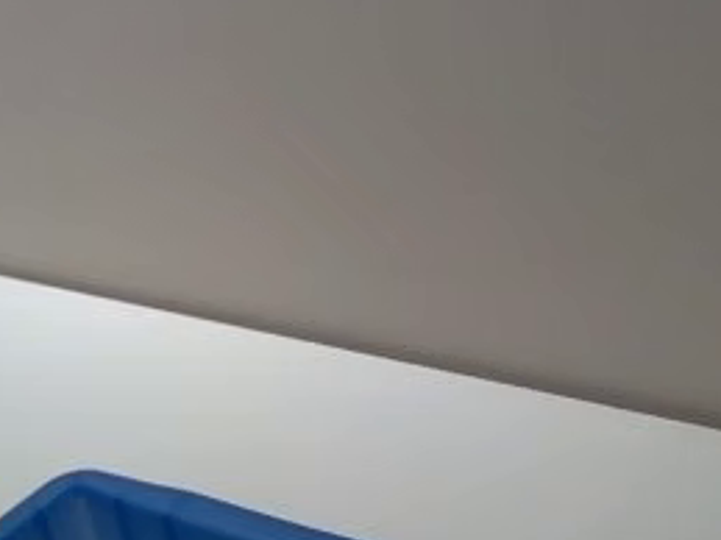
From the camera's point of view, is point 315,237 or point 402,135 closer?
point 402,135

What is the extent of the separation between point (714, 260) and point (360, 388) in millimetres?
196

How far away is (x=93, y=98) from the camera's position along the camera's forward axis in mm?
661

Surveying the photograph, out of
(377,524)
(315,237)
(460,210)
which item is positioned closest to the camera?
(377,524)

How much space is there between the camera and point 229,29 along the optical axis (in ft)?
1.944

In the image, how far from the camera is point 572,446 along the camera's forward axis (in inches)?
20.32

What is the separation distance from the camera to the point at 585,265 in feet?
1.758

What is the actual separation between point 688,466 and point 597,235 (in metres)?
0.119

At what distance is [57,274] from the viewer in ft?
2.428

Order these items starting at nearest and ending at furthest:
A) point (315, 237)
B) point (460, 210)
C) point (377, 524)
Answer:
point (377, 524), point (460, 210), point (315, 237)

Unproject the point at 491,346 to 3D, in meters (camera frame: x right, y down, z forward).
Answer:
(0.071, 0.042, 0.586)

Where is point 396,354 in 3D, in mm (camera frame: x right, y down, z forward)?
(21, 49, 619)

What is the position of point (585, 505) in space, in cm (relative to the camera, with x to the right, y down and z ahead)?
(10.1, 10.5, 47.5)

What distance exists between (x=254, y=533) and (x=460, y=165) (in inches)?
9.74

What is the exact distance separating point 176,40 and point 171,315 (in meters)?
0.165

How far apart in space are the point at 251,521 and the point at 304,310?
0.279 meters

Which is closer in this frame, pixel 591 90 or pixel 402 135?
pixel 591 90

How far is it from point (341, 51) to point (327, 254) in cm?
11.5

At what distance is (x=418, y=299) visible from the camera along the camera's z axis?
59.8cm

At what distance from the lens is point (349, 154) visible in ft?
1.918

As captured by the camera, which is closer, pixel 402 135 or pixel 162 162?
pixel 402 135

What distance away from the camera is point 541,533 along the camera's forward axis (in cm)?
46.2

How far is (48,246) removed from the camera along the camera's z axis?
2.411 ft
